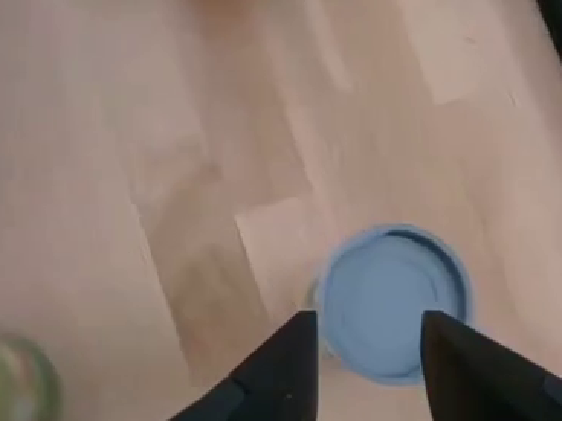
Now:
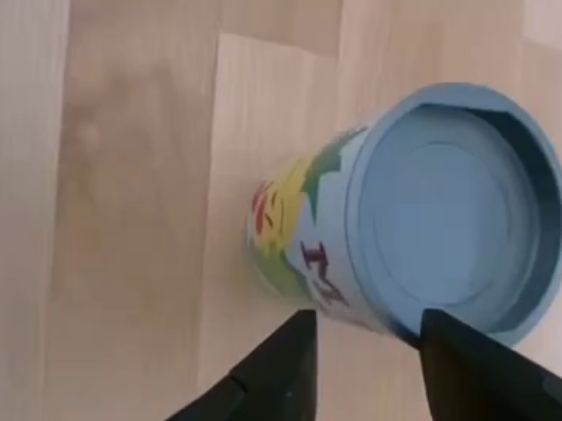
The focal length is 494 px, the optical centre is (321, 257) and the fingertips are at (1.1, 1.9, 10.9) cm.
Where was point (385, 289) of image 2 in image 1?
[362, 358]
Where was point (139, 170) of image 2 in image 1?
[224, 321]
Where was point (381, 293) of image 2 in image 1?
[359, 362]
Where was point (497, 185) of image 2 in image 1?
[426, 276]
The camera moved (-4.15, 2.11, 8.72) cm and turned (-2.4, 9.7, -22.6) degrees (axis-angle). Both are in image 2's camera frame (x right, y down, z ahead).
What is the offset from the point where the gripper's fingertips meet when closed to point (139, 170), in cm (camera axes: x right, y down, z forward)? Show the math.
In image 1: (224, 321)
Lens distortion: small
Without the rotation = (224, 321) rotated by (2.4, -9.7, 22.6) degrees = (122, 242)
Shift in y = 242 - 170 = 72 px
Pixels from centre = 242 - 257 = -15 px
Depth = (focal length · move down - pixels from centre · move ahead) / shift = (494 · 2.11 - (-15) · 8.72) / 72 = (1042.34 - (-130.8)) / 72 = 1173.14 / 72 = 16.3 cm
Right of the camera = (x - centre x) · depth / focal length = (139 - 321) · 16.3 / 494 = -6.0 cm
Down from the camera = (y - centre y) · depth / focal length = (170 - 257) · 16.3 / 494 = -2.9 cm
From the fingertips = (right, down, depth) - fingertips = (-6.0, -2.9, 16.3) - (1.1, 1.9, 10.9) = (-7.1, -4.8, 5.4) cm
Is that point where the fingertips would close? no
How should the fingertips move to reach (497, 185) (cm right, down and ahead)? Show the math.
In image 1: (426, 276)
Lens distortion: small
Without the rotation = (426, 276) rotated by (2.4, -9.7, 22.6) degrees = (332, 278)
Shift in x = 332 - 497 = -165 px
Pixels from centre = 332 - 321 = 11 px
Depth = (focal length · move right - pixels from centre · move ahead) / shift = (494 · (-4.15) - 11 · 8.72) / (-165) = (-2050.1 - 95.92) / (-165) = -2146.02 / (-165) = 13.0 cm
Right of the camera = (x - centre x) · depth / focal length = (497 - 321) · 13.0 / 494 = 4.6 cm
Down from the camera = (y - centre y) · depth / focal length = (185 - 257) · 13.0 / 494 = -1.9 cm
From the fingertips = (right, down, depth) - fingertips = (4.6, -1.9, 13.0) - (1.1, 1.9, 10.9) = (3.5, -3.8, 2.1) cm
Is that point where the fingertips would close? no
